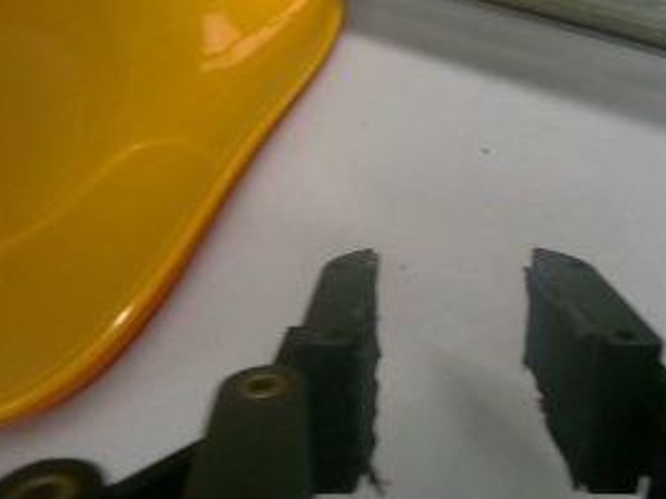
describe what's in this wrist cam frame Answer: An open pair of black gripper jaws over a white surface, with a glossy yellow-orange curved object at the upper left.
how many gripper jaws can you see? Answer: Two gripper jaws are visible.
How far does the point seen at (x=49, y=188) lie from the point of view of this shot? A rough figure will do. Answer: 18 cm
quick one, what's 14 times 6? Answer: 14 times 6 is 84.
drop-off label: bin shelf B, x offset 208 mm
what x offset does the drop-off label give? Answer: 208 mm
